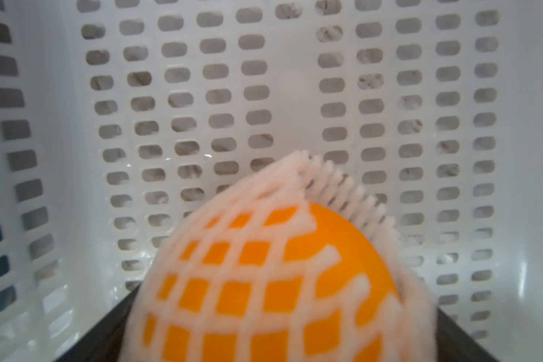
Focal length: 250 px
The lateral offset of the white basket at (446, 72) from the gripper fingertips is 7.0 cm to the right.
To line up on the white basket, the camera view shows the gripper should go up.
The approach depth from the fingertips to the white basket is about 4.2 cm.
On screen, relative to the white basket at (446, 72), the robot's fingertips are lower.
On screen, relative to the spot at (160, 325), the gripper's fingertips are higher.
